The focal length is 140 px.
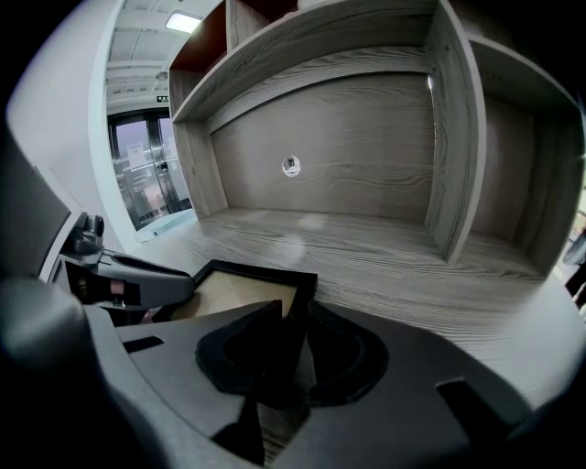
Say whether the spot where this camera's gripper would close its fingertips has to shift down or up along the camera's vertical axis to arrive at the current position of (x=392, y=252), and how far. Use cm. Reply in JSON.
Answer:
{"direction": "up", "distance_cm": 2.7}

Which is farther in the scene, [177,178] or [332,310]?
[177,178]

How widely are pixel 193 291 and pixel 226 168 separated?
17.07 inches

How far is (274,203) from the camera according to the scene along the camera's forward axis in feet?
1.286

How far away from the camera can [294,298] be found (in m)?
0.116

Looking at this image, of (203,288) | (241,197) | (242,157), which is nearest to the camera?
(203,288)

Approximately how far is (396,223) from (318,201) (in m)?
0.177

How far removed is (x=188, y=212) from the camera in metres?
0.652

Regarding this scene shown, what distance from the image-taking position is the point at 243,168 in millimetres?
388

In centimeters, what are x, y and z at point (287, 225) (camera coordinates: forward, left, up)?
(28.1, 1.4, 1.5)

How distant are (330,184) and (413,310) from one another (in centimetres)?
26.7

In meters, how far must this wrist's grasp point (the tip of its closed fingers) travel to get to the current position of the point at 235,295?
0.056

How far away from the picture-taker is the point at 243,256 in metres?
0.201

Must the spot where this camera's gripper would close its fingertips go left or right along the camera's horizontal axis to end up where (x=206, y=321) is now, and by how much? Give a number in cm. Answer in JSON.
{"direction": "left", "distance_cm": 4.2}

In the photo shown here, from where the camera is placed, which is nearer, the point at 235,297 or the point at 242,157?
the point at 235,297

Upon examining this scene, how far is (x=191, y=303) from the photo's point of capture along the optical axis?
0.118 metres

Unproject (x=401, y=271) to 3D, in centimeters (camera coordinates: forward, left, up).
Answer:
(13.2, -12.2, -4.4)

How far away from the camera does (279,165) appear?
12.88 inches

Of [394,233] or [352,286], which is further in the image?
[394,233]

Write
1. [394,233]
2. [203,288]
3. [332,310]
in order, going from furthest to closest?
[394,233], [203,288], [332,310]

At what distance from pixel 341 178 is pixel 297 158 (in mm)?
113

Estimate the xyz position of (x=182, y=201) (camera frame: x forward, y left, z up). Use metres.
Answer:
(2.543, 2.499, 0.698)

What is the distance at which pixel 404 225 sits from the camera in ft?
0.722

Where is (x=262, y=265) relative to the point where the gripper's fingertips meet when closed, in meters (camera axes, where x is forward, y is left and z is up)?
(0.074, 0.037, 0.010)

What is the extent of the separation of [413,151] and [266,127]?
1.060ft

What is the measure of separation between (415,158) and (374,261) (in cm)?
20.6

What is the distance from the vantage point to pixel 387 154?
0.205 metres
